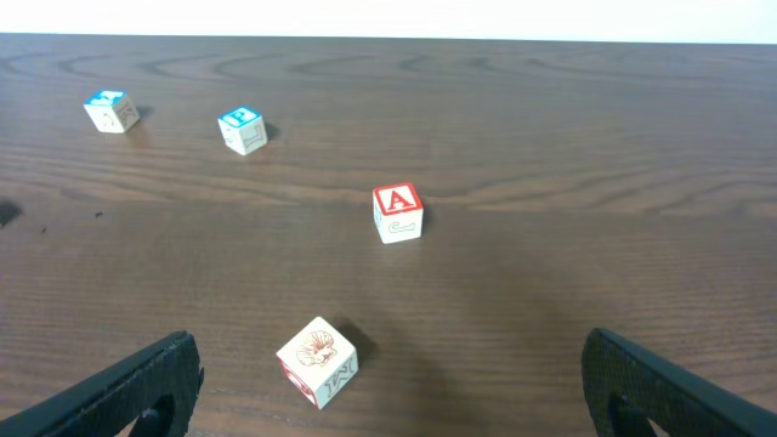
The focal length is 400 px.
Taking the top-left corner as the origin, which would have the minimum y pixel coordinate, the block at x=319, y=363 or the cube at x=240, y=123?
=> the cube
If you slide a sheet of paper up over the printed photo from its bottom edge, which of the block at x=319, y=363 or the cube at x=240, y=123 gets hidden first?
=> the block
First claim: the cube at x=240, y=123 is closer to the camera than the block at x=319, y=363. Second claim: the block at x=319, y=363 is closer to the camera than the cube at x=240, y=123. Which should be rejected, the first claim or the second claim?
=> the first claim
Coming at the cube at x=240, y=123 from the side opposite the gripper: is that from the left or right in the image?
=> left
